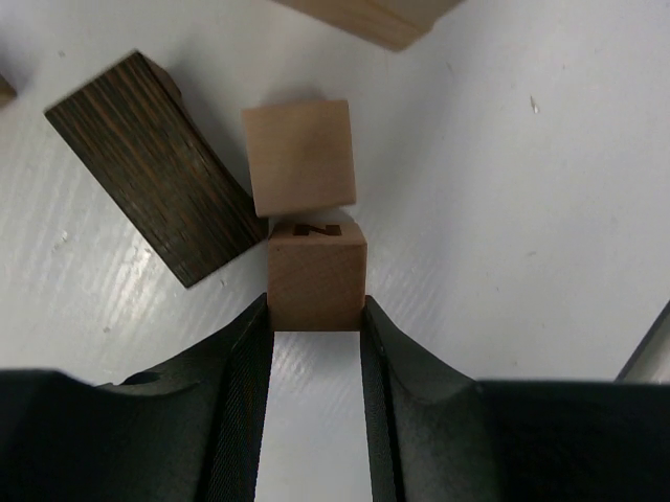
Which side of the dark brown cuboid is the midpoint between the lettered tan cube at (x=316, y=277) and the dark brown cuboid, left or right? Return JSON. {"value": "right"}
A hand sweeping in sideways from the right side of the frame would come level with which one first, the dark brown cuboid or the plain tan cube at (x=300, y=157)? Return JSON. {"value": "the plain tan cube"}
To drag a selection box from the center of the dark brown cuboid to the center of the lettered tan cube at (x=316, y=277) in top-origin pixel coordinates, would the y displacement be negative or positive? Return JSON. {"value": "positive"}
